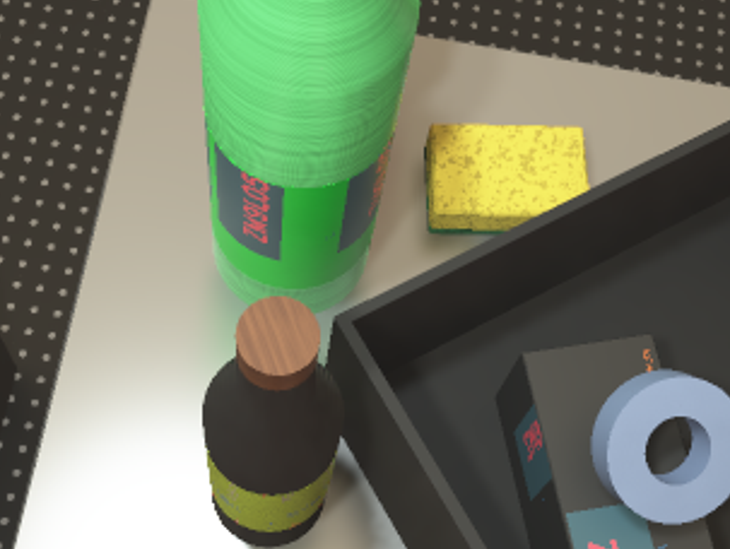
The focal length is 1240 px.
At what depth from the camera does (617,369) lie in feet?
1.996

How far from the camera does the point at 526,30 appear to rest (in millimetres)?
1819

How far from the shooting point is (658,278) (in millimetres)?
712

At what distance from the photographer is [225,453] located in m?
0.505

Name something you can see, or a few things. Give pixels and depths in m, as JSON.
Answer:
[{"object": "bottle", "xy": [273, 427], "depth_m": 0.480}, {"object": "sponge", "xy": [499, 174], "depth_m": 0.700}]

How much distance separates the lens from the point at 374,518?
2.116 feet

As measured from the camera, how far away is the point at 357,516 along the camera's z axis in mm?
645
